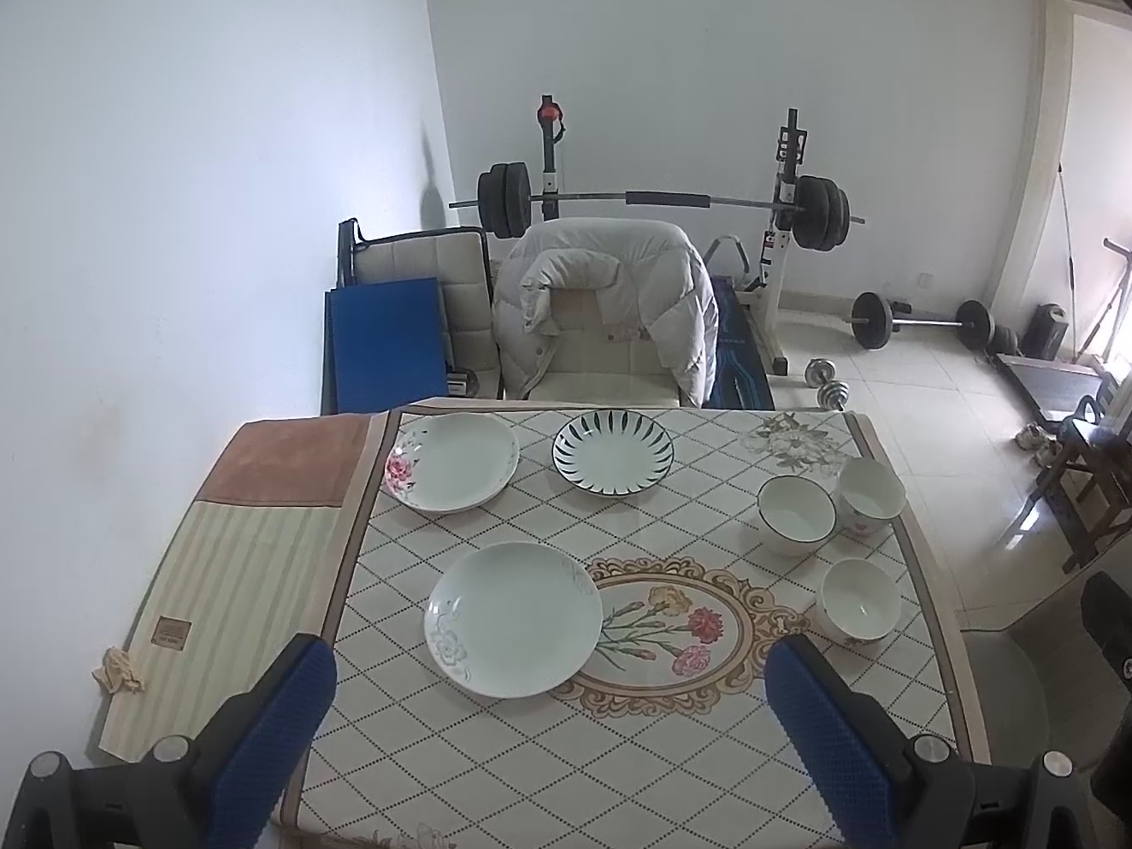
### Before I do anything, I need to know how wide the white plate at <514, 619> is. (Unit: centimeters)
21.2 cm

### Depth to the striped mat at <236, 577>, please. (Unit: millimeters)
681 mm

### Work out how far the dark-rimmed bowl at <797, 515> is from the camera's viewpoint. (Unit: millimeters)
665 mm

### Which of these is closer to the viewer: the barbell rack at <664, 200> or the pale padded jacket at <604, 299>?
the pale padded jacket

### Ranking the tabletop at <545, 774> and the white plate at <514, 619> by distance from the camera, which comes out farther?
the white plate

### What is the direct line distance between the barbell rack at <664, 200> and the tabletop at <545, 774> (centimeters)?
196.5 cm

